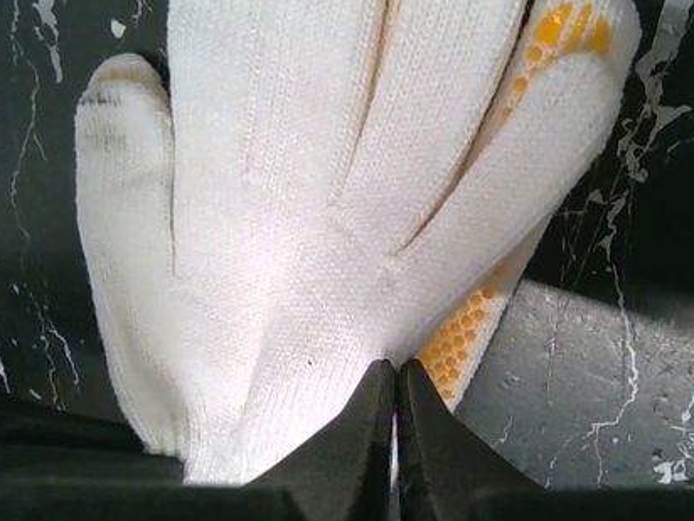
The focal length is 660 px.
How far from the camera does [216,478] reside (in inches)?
8.29

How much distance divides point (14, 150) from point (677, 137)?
8.98 inches

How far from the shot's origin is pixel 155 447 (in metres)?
0.22

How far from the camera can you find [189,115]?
7.24 inches

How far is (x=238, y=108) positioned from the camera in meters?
0.17

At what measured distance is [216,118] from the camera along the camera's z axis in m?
0.18

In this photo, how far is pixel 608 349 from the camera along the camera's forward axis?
0.526 feet

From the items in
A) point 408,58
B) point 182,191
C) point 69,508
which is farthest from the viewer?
point 182,191

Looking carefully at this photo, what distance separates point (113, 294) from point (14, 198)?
0.278 feet

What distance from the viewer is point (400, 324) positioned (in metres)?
0.15

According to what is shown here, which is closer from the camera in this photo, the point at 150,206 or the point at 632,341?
the point at 632,341

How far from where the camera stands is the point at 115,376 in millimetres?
219

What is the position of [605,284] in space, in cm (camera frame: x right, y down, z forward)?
(6.3, 0.6, 15.5)

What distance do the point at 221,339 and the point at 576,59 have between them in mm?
128

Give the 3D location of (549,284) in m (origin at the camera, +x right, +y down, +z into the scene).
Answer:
(0.051, 0.006, 0.163)

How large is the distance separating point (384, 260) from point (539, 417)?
0.07m

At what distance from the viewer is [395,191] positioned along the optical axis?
5.99 inches

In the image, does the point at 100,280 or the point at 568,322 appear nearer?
the point at 568,322

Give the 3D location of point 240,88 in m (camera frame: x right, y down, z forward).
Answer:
(-0.027, -0.043, 0.173)

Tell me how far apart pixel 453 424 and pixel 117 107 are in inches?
5.73

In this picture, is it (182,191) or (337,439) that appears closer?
(337,439)

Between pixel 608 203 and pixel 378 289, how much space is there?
2.26 inches

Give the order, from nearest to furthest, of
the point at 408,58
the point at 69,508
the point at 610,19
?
the point at 69,508, the point at 610,19, the point at 408,58
